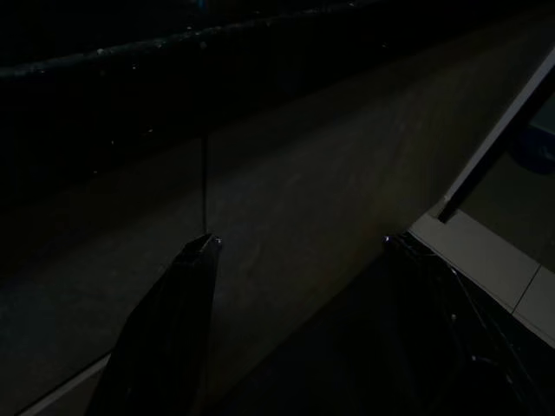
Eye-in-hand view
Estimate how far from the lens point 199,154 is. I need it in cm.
20.6 cm.

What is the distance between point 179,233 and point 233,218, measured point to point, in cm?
5.1 cm.

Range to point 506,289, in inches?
41.2 in.

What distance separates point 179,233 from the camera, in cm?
24.2 cm.

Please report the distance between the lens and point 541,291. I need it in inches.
42.0 in.

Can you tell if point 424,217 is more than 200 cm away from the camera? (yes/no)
No.

